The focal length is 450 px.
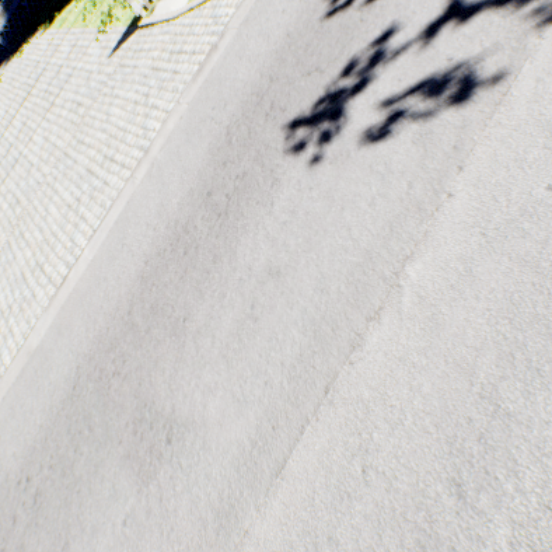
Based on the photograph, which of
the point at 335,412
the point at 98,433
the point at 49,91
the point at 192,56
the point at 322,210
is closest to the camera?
the point at 335,412

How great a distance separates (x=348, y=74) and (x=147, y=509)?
15.1 feet

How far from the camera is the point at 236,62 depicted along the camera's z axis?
6.00m

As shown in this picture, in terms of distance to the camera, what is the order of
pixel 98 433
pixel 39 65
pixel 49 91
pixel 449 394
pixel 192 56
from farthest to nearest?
1. pixel 39 65
2. pixel 49 91
3. pixel 192 56
4. pixel 98 433
5. pixel 449 394

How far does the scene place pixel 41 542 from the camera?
4.84 meters

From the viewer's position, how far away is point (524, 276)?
9.65 ft

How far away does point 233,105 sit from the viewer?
564 cm

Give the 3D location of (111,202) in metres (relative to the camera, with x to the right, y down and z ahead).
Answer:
(-2.54, -1.15, 6.70)

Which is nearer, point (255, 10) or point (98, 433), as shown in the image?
point (98, 433)

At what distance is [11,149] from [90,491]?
10042 mm

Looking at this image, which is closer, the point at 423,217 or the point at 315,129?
the point at 423,217

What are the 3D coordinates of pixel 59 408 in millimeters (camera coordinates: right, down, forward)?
(-2669, 1597, 5540)

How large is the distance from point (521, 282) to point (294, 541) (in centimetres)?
231

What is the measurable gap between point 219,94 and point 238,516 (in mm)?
4952

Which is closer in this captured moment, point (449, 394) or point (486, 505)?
point (486, 505)

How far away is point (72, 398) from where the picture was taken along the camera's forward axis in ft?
17.9

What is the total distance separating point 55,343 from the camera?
617 cm

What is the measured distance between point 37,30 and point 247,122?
1486 centimetres

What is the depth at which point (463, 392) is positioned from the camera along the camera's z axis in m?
2.94

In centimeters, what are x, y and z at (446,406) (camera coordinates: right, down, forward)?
(107, 81, 297)

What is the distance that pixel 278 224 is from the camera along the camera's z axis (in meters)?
4.40

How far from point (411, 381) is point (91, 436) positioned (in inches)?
142

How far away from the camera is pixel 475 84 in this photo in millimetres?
3624
